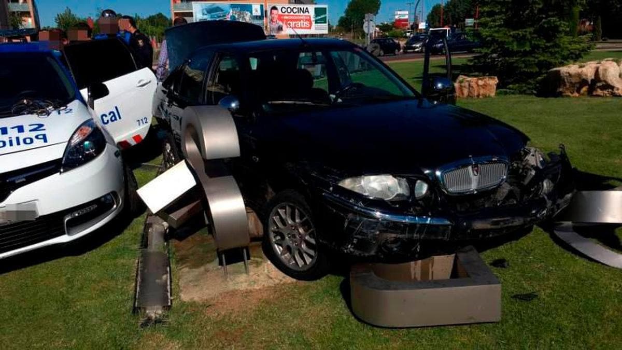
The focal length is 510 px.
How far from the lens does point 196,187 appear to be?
13.4 feet

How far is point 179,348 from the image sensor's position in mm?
2908

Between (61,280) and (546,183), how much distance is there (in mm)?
3563

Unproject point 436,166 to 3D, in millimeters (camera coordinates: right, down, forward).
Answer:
(744, -52, 3004)

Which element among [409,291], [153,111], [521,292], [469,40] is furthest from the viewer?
[469,40]

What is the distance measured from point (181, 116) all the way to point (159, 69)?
14.4 ft

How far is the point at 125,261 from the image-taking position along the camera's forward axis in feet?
13.5

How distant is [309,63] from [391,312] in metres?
2.41

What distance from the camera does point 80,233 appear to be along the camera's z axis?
13.1 ft

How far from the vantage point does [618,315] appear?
2.98m

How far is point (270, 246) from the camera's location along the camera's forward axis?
3701 millimetres

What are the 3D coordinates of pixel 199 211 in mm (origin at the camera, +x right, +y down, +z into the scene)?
(-940, 310, 4254)

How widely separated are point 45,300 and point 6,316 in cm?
25

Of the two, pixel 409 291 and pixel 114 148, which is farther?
pixel 114 148

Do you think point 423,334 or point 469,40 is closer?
point 423,334

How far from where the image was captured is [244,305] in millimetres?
3334

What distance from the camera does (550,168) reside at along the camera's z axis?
350cm

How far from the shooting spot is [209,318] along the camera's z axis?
3.20 metres

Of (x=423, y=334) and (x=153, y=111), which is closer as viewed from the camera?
(x=423, y=334)

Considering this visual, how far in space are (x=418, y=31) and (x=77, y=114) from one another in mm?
64786

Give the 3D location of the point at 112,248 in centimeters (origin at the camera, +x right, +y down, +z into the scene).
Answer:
(-172, 64, 438)

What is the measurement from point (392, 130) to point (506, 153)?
76 cm

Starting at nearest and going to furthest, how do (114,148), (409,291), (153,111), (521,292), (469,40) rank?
(409,291) → (521,292) → (114,148) → (153,111) → (469,40)
